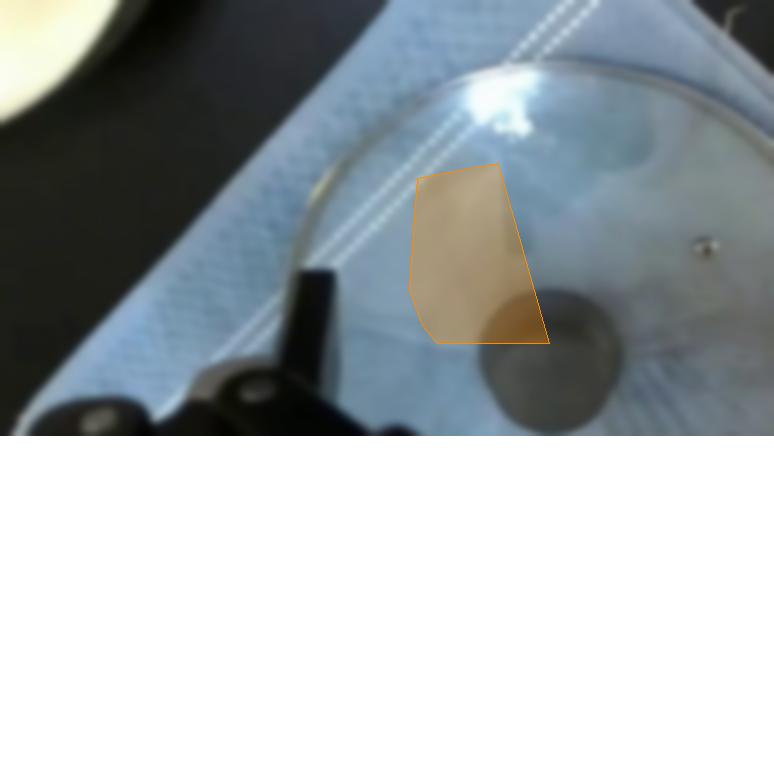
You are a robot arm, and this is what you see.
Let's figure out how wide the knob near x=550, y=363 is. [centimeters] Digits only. 6.8
